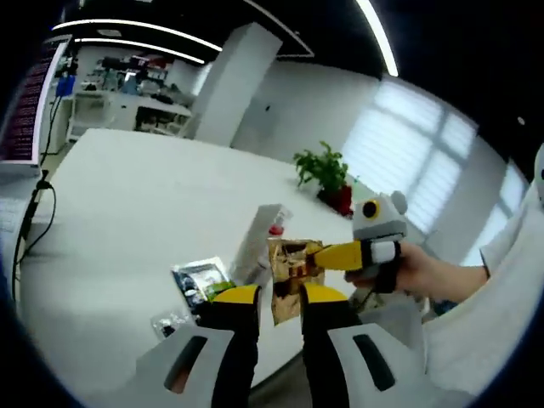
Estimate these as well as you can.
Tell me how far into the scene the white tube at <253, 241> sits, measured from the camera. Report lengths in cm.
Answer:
Around 32.4 cm.
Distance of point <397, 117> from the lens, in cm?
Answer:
Around 190.8 cm.
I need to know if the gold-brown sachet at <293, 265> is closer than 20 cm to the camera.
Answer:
Yes.
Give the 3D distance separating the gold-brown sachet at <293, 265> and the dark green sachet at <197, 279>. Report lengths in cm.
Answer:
Around 26.3 cm.
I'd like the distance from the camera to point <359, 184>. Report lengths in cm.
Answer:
Around 232.8 cm.
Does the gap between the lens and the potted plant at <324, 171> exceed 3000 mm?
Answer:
No.
